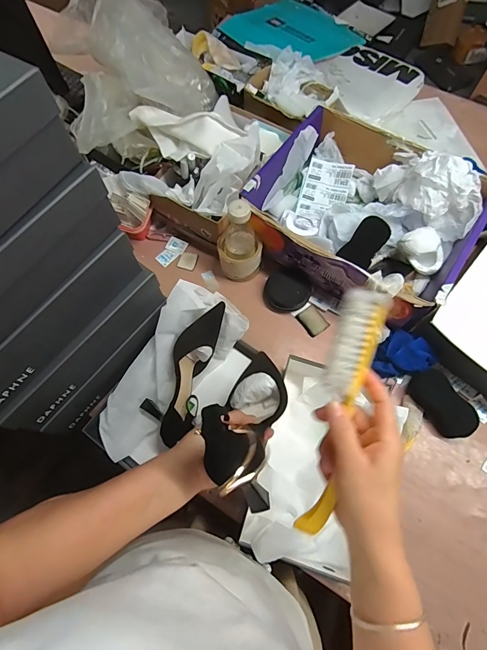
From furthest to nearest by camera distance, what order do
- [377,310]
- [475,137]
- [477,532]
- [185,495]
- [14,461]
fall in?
[14,461]
[475,137]
[477,532]
[185,495]
[377,310]

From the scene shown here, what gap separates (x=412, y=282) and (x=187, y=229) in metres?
0.48

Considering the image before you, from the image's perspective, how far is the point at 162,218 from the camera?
79.7 cm

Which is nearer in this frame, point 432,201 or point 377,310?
point 377,310

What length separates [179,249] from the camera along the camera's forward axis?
2.583ft

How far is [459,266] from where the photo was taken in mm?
595

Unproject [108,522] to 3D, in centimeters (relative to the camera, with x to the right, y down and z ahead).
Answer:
(-12.9, 18.9, 33.4)

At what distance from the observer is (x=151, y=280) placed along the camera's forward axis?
0.56 metres

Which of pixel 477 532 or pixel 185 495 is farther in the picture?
pixel 477 532

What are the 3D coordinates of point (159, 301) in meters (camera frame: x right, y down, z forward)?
(-0.151, -0.042, 0.625)

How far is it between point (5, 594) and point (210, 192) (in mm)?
662

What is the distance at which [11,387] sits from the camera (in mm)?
458

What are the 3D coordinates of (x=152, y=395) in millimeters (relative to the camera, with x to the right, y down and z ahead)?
(-170, 131, 651)

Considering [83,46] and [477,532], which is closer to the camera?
[477,532]

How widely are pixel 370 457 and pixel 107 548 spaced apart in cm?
26.0

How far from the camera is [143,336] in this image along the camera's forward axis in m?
0.63

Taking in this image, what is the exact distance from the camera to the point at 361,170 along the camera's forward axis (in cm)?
77.7

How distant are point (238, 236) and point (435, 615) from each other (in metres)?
0.71

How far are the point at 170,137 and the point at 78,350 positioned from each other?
488 millimetres

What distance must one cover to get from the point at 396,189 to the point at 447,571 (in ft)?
2.24

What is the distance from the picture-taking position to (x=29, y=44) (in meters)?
0.79

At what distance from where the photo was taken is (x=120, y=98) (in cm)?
75.7

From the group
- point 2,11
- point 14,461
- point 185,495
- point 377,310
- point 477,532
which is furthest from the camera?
point 14,461
